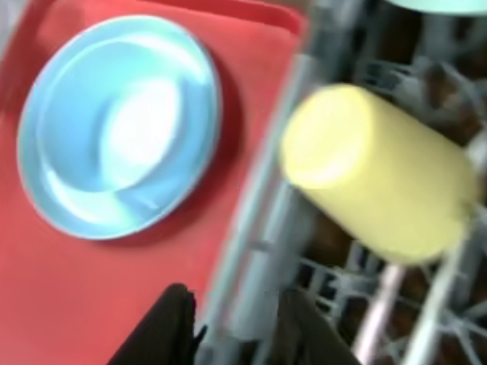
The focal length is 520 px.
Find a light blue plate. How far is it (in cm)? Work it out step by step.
Location: (119, 128)
Edge pixels: (36, 209), (201, 45)
Size in pixels = sqrt((201 - 36)^2 + (209 - 45)^2) = 233 px
True size ≈ 18.6 cm
Depth = focal length * true size / size in pixels = 520 * 18.6 / 233 = 41.5 cm
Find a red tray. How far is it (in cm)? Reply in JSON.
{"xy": [20, 301], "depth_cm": 41.9}
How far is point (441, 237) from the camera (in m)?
0.261
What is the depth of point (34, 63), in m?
0.494
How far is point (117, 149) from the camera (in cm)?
42.4
